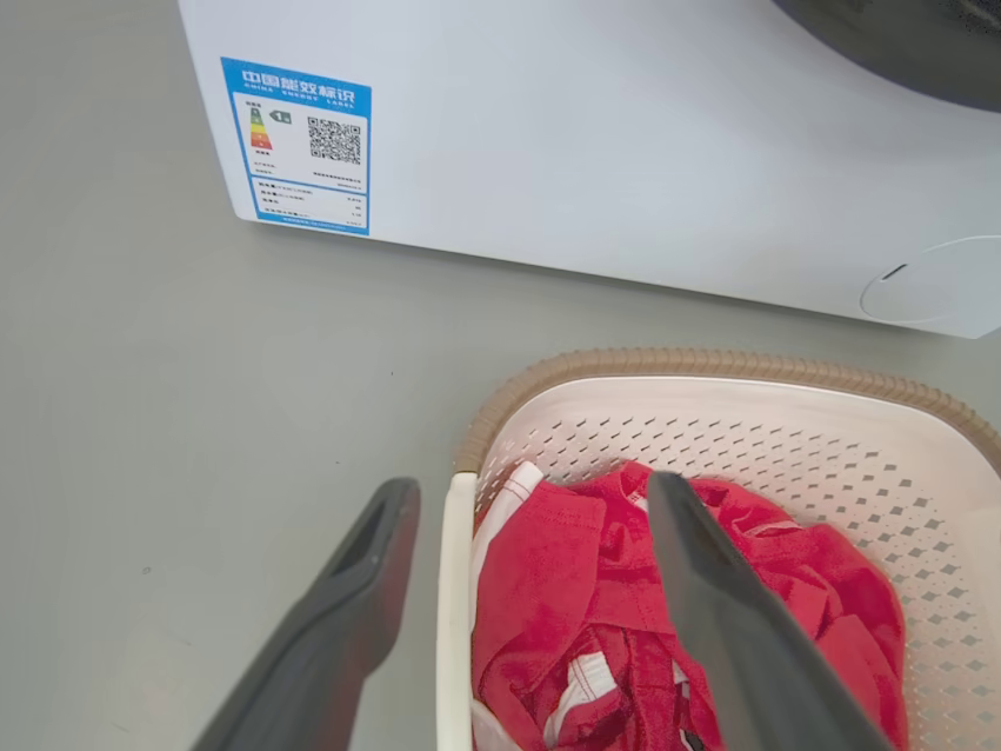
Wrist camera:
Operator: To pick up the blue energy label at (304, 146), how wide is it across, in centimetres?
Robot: 6.6
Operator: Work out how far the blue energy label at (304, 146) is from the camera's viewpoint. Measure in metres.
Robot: 0.290
